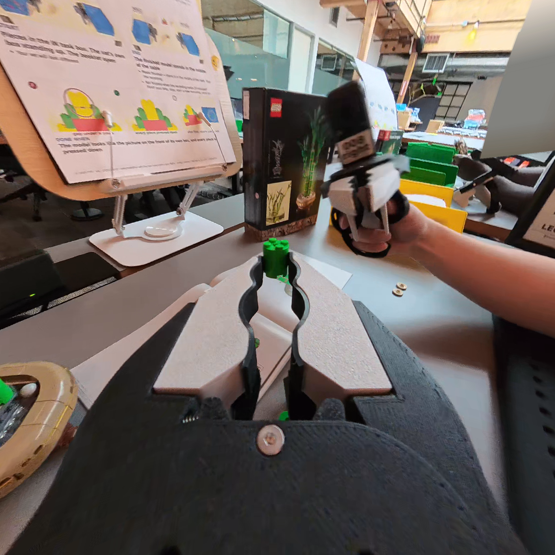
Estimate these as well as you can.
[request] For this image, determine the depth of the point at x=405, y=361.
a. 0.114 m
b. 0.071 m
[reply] b.
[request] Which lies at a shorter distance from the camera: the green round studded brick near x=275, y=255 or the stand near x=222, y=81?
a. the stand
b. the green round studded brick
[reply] b.
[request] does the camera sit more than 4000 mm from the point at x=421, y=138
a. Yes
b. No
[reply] b.
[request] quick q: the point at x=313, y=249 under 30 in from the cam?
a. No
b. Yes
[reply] b.
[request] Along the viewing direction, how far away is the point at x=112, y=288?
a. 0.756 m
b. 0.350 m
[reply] b.
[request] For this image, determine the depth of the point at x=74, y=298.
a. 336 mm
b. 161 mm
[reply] a.
